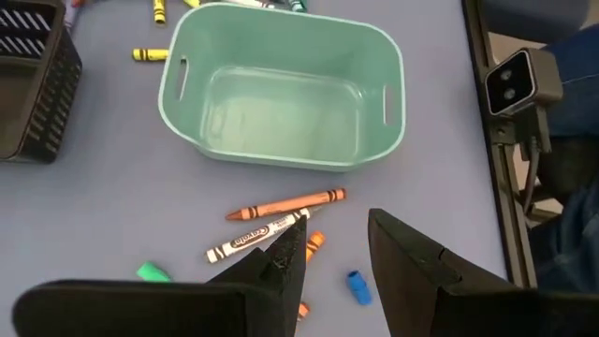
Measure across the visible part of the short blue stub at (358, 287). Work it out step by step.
Real size ≈ 2.6 cm
Edges: (350, 272), (368, 305)
Apparent size = √((368 - 350)² + (305 - 272)²) = 38 px
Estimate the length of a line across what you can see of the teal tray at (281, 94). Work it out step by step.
Real size ≈ 15.6 cm
Edges: (163, 74), (404, 103)
Apparent size = √((404 - 163)² + (103 - 74)²) = 243 px
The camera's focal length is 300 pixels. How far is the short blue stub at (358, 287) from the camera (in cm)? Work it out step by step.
Distance = focal length · real size / apparent size = 300 · 2.6 / 38 = 20.5 cm
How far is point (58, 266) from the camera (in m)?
0.20
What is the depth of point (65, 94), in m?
0.22
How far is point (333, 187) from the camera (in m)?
0.24
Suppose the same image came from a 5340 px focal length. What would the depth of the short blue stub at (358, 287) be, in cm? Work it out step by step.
Distance = focal length · real size / apparent size = 5340 · 2.6 / 38 = 365.4 cm
